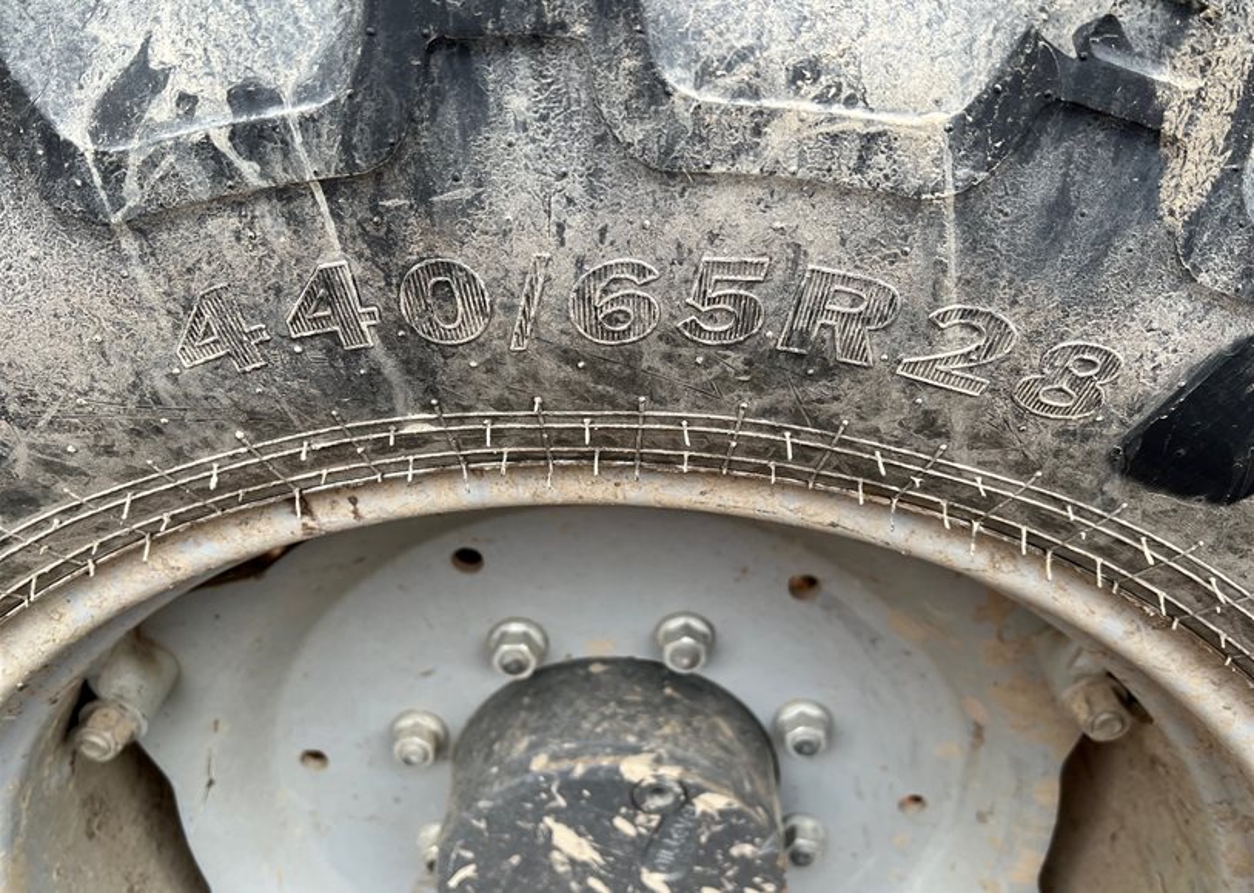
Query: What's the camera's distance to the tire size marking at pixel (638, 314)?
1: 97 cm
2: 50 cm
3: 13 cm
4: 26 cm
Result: 1: 97 cm
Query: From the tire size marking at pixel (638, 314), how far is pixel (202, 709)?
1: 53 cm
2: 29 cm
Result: 1: 53 cm
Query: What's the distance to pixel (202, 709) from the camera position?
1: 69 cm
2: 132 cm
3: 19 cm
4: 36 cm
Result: 2: 132 cm
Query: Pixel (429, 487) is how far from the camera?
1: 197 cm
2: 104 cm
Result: 2: 104 cm
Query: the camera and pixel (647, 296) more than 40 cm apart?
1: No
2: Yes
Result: 2: Yes
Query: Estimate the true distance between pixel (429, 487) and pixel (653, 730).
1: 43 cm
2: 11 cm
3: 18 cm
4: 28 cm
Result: 4: 28 cm
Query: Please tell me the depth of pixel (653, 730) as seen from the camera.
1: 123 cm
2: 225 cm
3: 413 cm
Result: 1: 123 cm
